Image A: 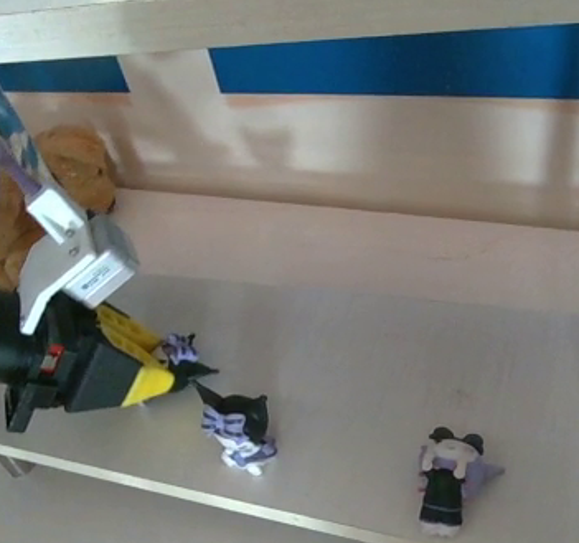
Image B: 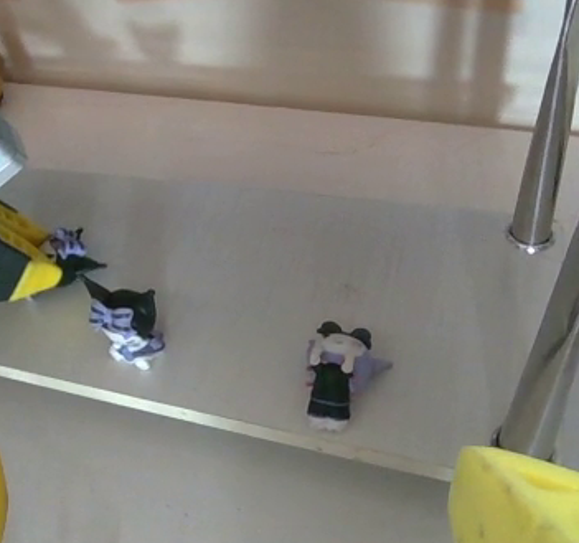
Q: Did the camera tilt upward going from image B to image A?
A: yes
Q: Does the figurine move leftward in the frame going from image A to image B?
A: yes
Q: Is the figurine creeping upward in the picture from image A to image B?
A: yes
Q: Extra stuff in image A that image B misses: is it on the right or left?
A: left
